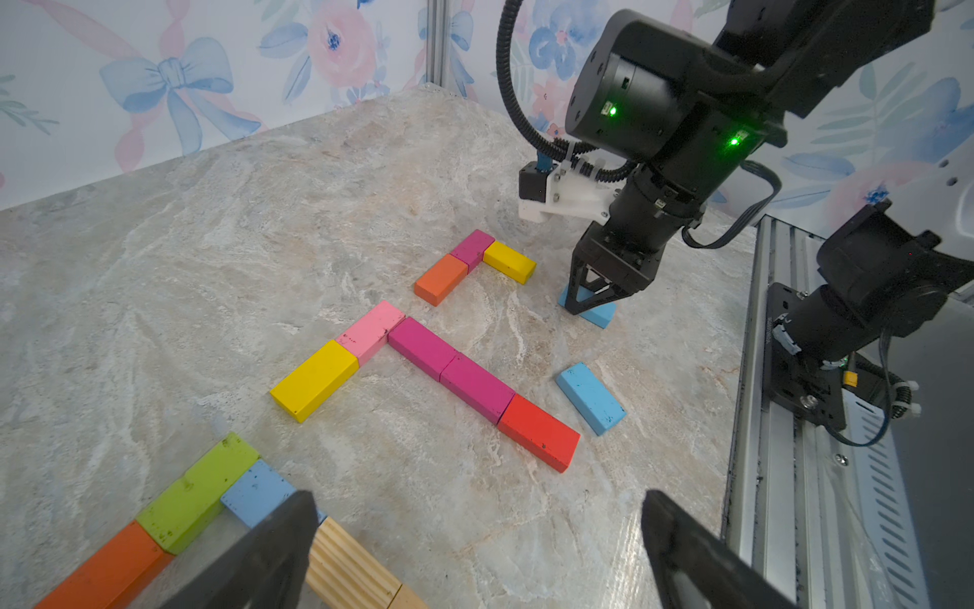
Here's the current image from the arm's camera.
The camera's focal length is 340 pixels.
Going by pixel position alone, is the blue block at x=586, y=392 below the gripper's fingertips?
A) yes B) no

B

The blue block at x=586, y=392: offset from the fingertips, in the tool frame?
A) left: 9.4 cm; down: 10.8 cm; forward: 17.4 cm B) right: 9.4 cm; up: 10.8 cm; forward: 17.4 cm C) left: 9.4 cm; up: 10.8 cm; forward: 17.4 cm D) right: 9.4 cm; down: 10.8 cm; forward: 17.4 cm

D

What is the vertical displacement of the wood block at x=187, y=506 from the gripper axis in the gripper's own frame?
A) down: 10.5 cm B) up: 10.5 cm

A

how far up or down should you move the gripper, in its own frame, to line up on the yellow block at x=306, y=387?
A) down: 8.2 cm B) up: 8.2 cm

A

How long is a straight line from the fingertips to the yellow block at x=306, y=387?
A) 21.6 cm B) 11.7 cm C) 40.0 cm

A

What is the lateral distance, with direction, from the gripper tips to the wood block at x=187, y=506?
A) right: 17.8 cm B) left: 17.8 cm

B

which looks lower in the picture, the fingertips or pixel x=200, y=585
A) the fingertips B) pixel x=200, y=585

B

